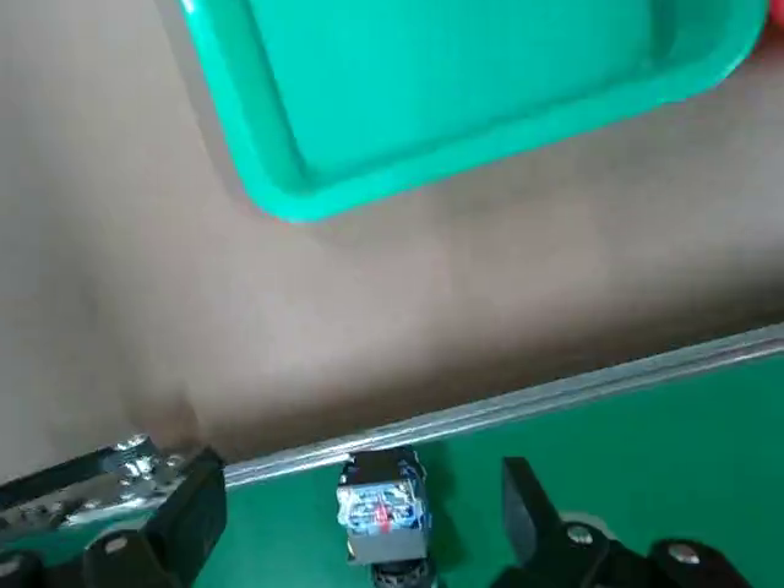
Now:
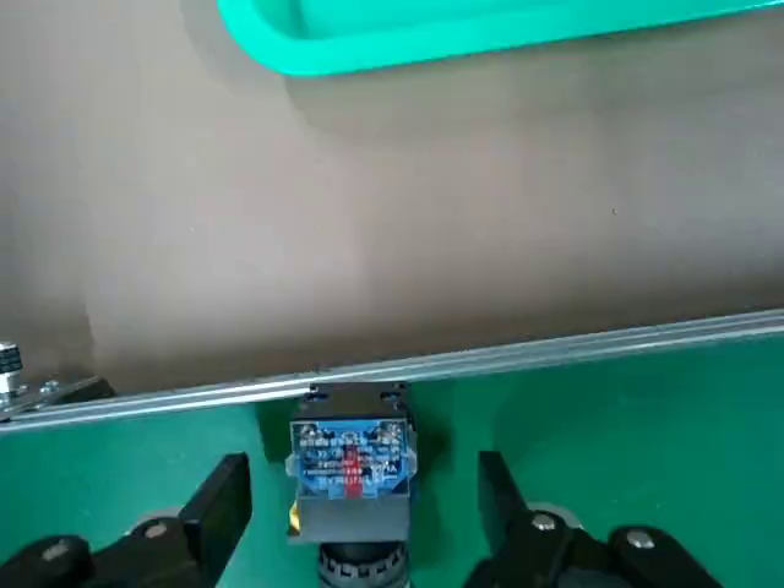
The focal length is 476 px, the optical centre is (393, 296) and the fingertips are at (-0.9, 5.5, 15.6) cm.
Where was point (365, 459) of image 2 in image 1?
[388, 509]
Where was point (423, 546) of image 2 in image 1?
[445, 554]
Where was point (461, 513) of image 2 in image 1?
[471, 528]
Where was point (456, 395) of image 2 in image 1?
[454, 447]
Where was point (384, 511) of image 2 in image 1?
[406, 540]
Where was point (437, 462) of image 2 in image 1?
[447, 494]
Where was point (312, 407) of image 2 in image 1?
[349, 476]
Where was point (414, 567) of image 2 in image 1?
[440, 571]
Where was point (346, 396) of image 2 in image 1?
[369, 465]
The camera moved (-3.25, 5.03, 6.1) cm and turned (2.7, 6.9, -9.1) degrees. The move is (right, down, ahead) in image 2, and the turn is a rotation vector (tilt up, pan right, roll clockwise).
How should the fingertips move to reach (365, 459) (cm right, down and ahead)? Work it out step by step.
In image 1: (388, 509)
Lens distortion: small
Without the rotation = (388, 509) rotated by (-2.7, -6.9, 9.1) degrees = (293, 531)
Parallax in x = 293 − 365 = -72 px
Pixels from centre = 293 − 393 = -100 px
Depth = (focal length × move right − pixels from centre × move ahead) / parallax = (476 × (-3.25) − (-100) × 6.1) / (-72) = (-1547 − (-610)) / (-72) = -937 / (-72) = 13.0 cm
Right of the camera = (x − centre x) × depth / focal length = (365 − 393) × 13.0 / 476 = -0.8 cm
Down from the camera = (y − centre y) × depth / focal length = (459 − 296) × 13.0 / 476 = 4.5 cm
Offset = (right, down, depth) − fingertips = (-0.8, 4.5, 13.0) − (-0.9, 5.5, 15.6) = (0.1, -1.0, -2.6) cm
Would the fingertips close on that exact spot? maybe
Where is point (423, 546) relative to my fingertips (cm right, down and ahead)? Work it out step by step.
In image 1: (445, 554)
Lens distortion: small
Without the rotation = (445, 554) rotated by (-2.7, -6.9, 9.1) degrees = (344, 584)
Parallax in x = 344 − 423 = -79 px
Pixels from centre = 344 − 393 = -49 px
Depth = (focal length × move right − pixels from centre × move ahead) / parallax = (476 × (-3.25) − (-49) × 6.1) / (-79) = (-1547 − (-298.9)) / (-79) = -1248.1 / (-79) = 15.8 cm
Right of the camera = (x − centre x) × depth / focal length = (423 − 393) × 15.8 / 476 = 1.0 cm
Down from the camera = (y − centre y) × depth / focal length = (546 − 296) × 15.8 / 476 = 8.3 cm
Offset = (right, down, depth) − fingertips = (1.0, 8.3, 15.8) − (-0.9, 5.5, 15.6) = (1.9, 2.8, 0.2) cm
Would the fingertips close on that exact spot? no
